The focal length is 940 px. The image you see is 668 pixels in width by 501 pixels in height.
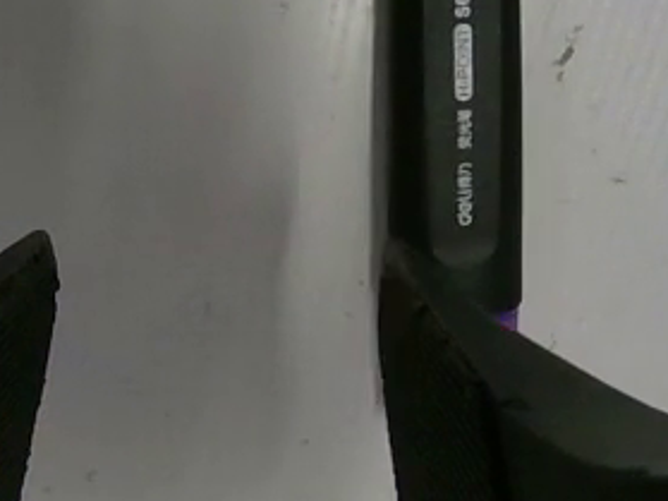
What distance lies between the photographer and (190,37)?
176 millimetres

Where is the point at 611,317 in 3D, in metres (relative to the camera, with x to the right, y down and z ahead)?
(0.061, 0.014, 0.217)

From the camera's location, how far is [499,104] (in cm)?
17.7

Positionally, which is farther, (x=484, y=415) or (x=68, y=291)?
(x=68, y=291)

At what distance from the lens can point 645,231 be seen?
20.8cm

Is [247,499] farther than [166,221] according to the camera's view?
Yes

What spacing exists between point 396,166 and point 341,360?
0.051m

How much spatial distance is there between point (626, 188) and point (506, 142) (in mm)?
38

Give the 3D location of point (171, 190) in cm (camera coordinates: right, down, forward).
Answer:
(-3.3, -1.2, 18.9)

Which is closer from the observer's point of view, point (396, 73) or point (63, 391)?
point (396, 73)

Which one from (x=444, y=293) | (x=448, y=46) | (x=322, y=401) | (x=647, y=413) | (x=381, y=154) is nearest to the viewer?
(x=647, y=413)

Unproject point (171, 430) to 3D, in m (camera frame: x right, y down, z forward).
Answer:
(-0.037, 0.040, 0.214)

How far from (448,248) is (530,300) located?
0.035 metres

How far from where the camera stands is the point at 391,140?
0.184 metres

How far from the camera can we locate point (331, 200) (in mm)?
195

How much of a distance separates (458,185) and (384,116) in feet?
0.067

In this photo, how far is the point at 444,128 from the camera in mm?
176

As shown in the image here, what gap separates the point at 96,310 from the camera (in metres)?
0.199

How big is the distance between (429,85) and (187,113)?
1.86 inches

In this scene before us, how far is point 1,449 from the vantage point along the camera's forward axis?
0.119 meters

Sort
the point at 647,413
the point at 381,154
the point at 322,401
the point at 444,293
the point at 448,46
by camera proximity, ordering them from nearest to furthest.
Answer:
the point at 647,413
the point at 444,293
the point at 448,46
the point at 381,154
the point at 322,401

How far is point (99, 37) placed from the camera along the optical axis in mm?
173

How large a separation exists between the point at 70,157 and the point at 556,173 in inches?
3.94
